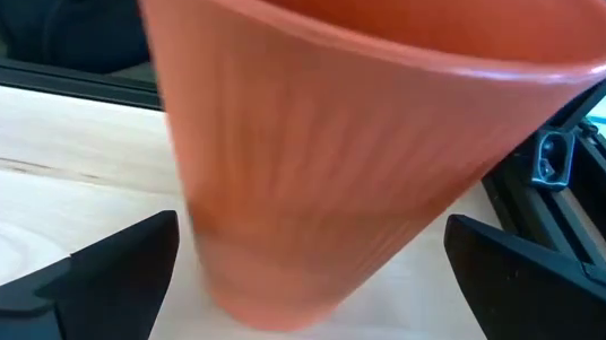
Is it the spot at pixel 86,277 or the spot at pixel 297,332 that's farther from the camera?
The spot at pixel 297,332.

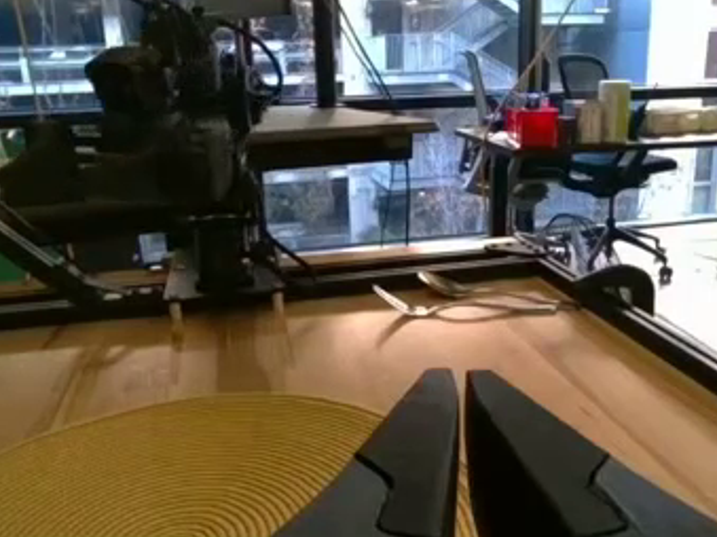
Is it the spot at pixel 669,335 or the spot at pixel 100,24 that's farther from the camera?
The spot at pixel 100,24.

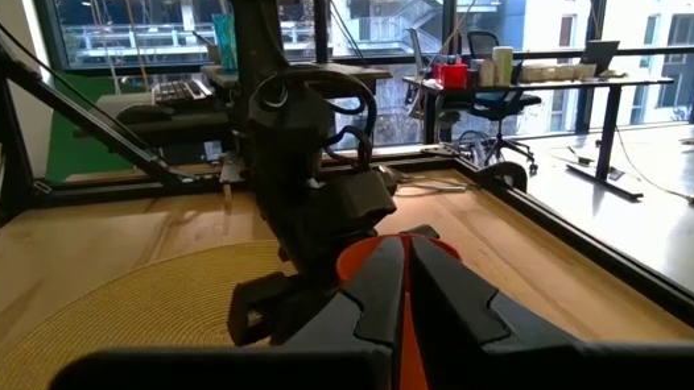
Is it the spot at pixel 461,20 or the spot at pixel 197,330 that's farther from the camera?
The spot at pixel 461,20.

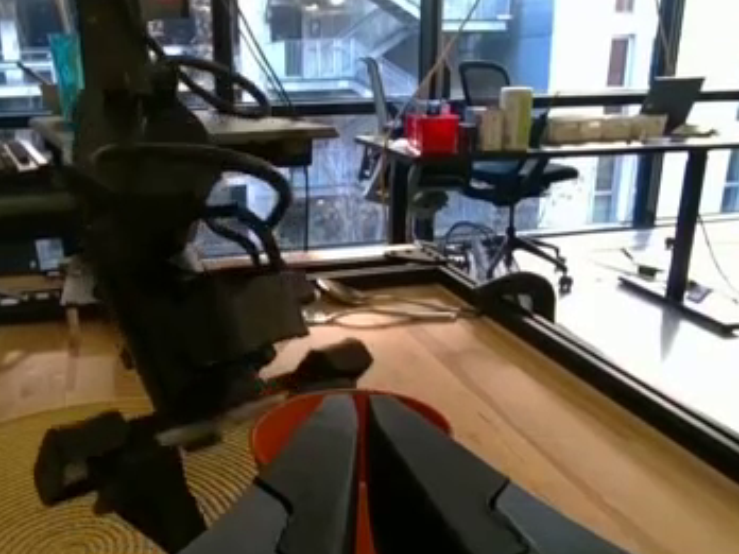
Is it the spot at pixel 593,149 or the spot at pixel 667,92 that's farther from the camera?
The spot at pixel 667,92.

